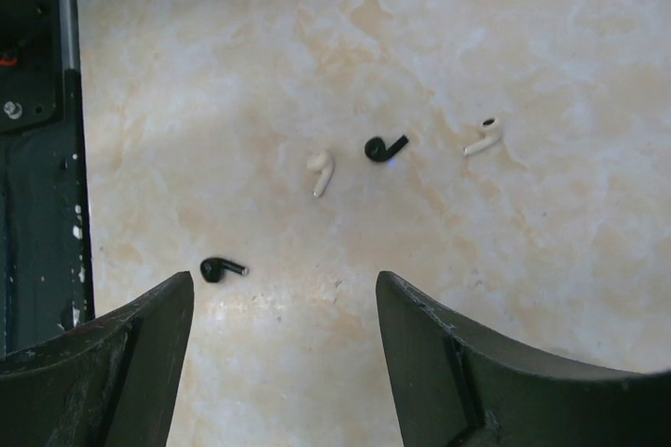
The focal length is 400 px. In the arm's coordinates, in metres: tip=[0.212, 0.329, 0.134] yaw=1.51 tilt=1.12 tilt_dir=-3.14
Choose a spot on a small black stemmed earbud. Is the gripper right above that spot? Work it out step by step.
Small black stemmed earbud: at (214, 265)
Where the gripper would land: (313, 302)
Gap right in the image ≈ -0.067 m
Gap up in the image ≈ 0.025 m
Image right, in the arm's axes = (cos(yaw), sin(yaw)) = (cos(1.51), sin(1.51)) = (0.061, 0.998)
Image up, in the arm's axes = (-sin(yaw), cos(yaw)) = (-0.998, 0.061)
Move = gap right × image right + gap up × image up = -0.067 × (0.061, 0.998) + 0.025 × (-0.998, 0.061) = (-0.029, -0.065) m
New position = tip + move = (0.212, 0.329) + (-0.029, -0.065) = (0.183, 0.264) m
Length of the move = √((-0.029)² + (-0.065)²) = 0.071 m
Lined up (within 0.02 m)? 0.071 ≥ 0.02, so no
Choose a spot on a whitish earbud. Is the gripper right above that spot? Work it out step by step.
Whitish earbud: at (321, 162)
Where the gripper would land: (313, 302)
Gap right in the image ≈ 0.007 m
Gap up in the image ≈ 0.094 m
Image right, in the arm's axes = (cos(yaw), sin(yaw)) = (cos(1.51), sin(1.51)) = (0.061, 0.998)
Image up, in the arm's axes = (-sin(yaw), cos(yaw)) = (-0.998, 0.061)
Move = gap right × image right + gap up × image up = 0.007 × (0.061, 0.998) + 0.094 × (-0.998, 0.061) = (-0.093, 0.013) m
New position = tip + move = (0.212, 0.329) + (-0.093, 0.013) = (0.119, 0.342) m
Length of the move = √((-0.093)² + 0.013²) = 0.094 m
Lined up (within 0.02 m)? 0.094 ≥ 0.02, so no
